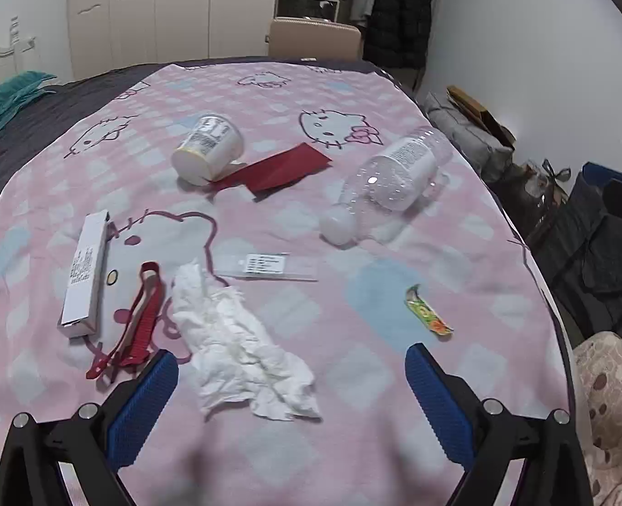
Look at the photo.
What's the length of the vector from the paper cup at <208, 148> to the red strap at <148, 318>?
17.1 cm
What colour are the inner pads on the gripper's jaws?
The pads are blue.
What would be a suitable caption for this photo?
A robot gripper faces a scatter of litter on a pink bedspread.
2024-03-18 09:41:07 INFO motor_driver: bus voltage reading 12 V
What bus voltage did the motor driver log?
The motor driver logged a bus voltage of 12 V.
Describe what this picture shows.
Two gripper jaws reach over a bed with a pink cartoon-cat cover, where a clear plastic bottle, a cup, a crumpled tissue and other small items are scattered.
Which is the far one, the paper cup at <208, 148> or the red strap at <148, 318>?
It's the paper cup.
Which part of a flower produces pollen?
The anther
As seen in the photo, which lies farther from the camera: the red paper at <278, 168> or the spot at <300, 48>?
It would be the spot at <300, 48>.
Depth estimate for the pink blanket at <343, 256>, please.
Around 23.4 cm.
